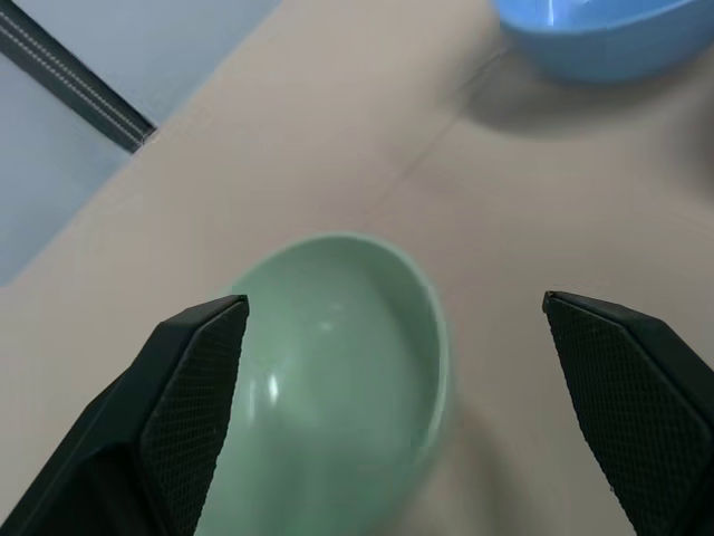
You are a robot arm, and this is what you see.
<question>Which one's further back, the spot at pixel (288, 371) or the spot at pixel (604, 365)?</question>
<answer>spot at pixel (288, 371)</answer>
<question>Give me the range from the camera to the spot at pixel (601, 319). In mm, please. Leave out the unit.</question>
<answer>80</answer>
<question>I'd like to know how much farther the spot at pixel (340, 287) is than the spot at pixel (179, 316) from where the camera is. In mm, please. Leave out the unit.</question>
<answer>128</answer>
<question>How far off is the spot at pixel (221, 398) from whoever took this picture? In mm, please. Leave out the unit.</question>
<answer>83</answer>
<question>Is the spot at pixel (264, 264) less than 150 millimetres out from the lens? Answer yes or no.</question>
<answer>No</answer>
